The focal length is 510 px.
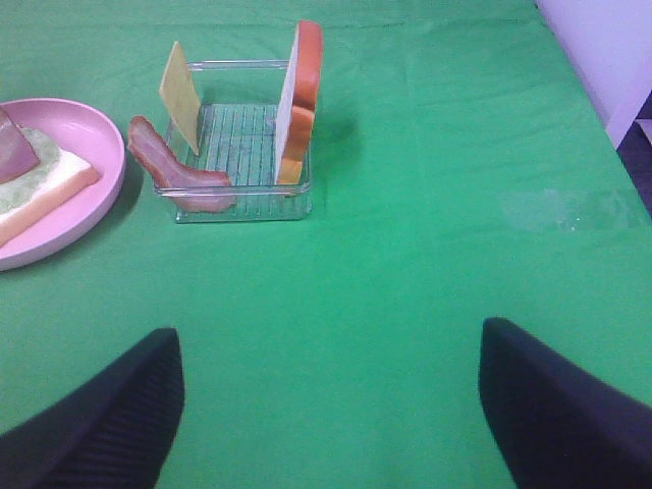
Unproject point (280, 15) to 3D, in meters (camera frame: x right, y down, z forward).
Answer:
(-0.061, -0.286, 0.695)

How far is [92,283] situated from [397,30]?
0.49m

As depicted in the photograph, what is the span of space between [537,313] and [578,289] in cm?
4.5

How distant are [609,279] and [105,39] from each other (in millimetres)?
630

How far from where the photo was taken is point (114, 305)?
407 mm

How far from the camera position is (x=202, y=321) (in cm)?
39.9

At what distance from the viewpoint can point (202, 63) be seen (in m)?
0.55

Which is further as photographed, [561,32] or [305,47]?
[561,32]

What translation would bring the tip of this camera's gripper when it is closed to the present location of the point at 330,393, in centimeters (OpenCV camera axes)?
(0.3, 8.8, 24.2)

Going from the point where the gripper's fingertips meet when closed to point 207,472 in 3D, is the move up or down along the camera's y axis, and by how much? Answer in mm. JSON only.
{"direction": "down", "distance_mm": 127}

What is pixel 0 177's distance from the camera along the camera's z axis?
454 millimetres

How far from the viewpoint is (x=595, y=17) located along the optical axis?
598 millimetres

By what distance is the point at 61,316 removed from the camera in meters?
0.40

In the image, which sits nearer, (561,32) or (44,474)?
(44,474)

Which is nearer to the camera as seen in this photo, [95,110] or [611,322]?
[611,322]

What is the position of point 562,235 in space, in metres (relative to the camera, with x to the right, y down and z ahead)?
(0.211, 0.008, 0.456)

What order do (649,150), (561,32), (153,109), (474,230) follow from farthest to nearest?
(649,150)
(561,32)
(153,109)
(474,230)

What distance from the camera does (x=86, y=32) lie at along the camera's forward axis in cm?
66.4

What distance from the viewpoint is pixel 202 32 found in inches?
26.25

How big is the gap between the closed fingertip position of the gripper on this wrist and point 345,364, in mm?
267

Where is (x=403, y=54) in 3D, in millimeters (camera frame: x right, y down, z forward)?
(97, -215, 639)

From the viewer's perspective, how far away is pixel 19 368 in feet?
1.23

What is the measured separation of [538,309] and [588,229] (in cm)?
10.6

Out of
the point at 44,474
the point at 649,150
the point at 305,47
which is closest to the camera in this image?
the point at 44,474

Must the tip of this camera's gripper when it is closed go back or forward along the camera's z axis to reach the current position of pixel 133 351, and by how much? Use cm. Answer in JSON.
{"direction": "back", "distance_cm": 1.8}

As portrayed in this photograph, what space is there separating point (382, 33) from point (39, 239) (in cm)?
47.5

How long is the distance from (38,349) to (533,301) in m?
0.38
